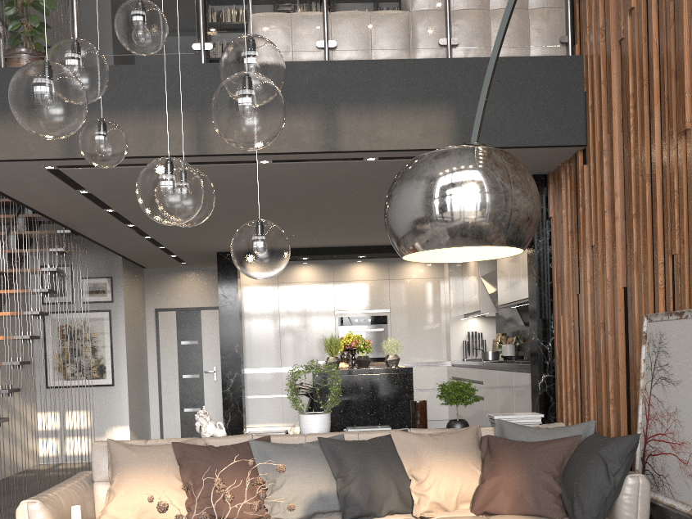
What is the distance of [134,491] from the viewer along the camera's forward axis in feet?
12.5

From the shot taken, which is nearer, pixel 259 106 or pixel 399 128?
pixel 259 106

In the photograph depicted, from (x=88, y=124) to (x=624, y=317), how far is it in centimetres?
323

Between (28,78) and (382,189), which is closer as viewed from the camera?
(28,78)

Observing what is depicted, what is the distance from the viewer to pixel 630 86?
14.3 ft

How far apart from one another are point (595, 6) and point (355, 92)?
1.64 metres

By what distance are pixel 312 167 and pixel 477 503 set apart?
8.80 ft

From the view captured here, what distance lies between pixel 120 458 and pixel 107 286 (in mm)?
5671

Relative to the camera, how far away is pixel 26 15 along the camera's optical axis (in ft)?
16.6

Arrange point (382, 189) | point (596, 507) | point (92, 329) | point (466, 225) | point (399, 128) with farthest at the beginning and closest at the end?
point (92, 329) > point (382, 189) > point (399, 128) > point (596, 507) > point (466, 225)

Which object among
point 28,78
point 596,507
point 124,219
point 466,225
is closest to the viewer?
point 466,225

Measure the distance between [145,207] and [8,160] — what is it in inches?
110

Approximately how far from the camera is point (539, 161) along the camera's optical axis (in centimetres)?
543

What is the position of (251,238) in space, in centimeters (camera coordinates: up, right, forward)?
(8, -37, 280)

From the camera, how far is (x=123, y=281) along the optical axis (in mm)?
9340

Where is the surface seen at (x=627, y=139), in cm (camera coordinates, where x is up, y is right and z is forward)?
(69, 165, 438)

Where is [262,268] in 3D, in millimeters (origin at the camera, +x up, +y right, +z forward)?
(-36, -325, 2811)

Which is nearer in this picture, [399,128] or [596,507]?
[596,507]

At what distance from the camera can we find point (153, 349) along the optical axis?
10.4m

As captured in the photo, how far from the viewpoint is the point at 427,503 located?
3.81 metres

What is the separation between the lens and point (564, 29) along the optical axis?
5.26 meters

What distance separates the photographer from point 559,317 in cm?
544

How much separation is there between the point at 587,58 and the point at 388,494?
3.17m
